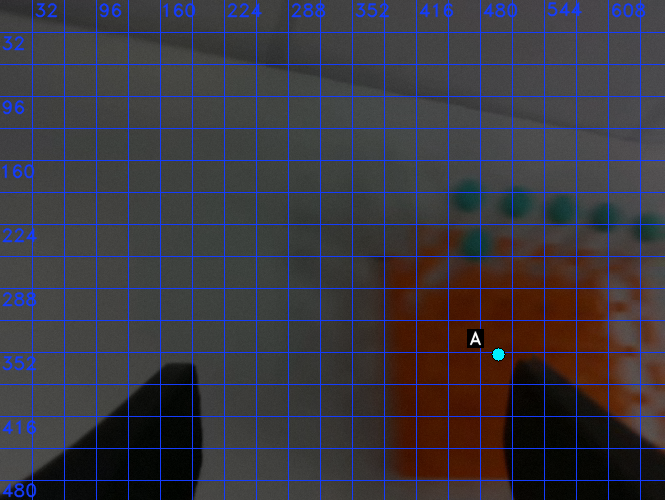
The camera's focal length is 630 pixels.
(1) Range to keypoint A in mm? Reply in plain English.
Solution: Depth: 469 millimeters.
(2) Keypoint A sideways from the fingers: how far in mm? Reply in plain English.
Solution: It's 117 millimeters right.
